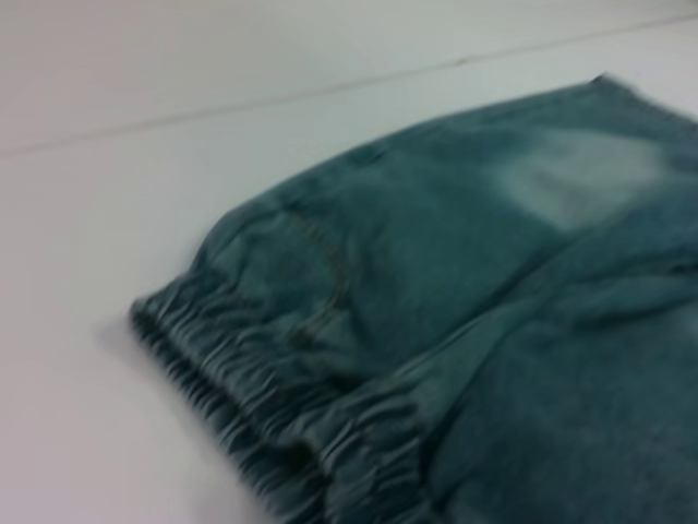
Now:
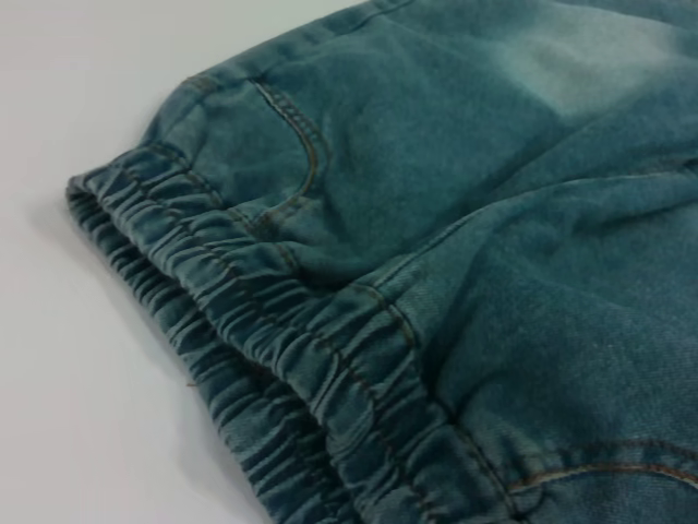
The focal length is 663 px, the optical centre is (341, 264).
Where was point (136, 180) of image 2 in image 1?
[190, 301]
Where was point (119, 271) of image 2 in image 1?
[175, 380]
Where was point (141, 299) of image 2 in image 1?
[195, 404]
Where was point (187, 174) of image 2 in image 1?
[232, 293]
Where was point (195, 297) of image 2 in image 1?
[243, 403]
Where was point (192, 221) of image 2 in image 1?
[238, 334]
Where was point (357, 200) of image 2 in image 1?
[380, 312]
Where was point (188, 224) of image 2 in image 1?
[234, 337]
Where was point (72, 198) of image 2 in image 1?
[135, 317]
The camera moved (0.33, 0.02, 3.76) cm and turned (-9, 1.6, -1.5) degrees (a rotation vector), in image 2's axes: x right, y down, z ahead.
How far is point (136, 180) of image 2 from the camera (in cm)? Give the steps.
Same point in image 1: (190, 301)
Lens distortion: small
Without the rotation = (190, 301) rotated by (9, -1.6, 1.5) degrees = (170, 192)
Parallax in x = 170 - 136 = 34 px
Pixels from centre = 170 - 341 = -171 px
Depth = (focal length × move right - pixels from centre × move ahead) / parallax = (663 × 0.33 - (-171) × 3.76) / 34 = (218.79 - (-642.96)) / 34 = 861.75 / 34 = 25.3 cm
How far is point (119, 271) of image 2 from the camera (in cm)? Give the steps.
Same point in image 1: (175, 380)
Lens distortion: small
Without the rotation = (175, 380) rotated by (9, -1.6, 1.5) degrees = (156, 271)
Parallax in x = 156 - 119 = 37 px
Pixels from centre = 156 - 341 = -185 px
Depth = (focal length × move right - pixels from centre × move ahead) / parallax = (663 × 0.33 - (-185) × 3.76) / 37 = (218.79 - (-695.6)) / 37 = 914.39 / 37 = 24.7 cm
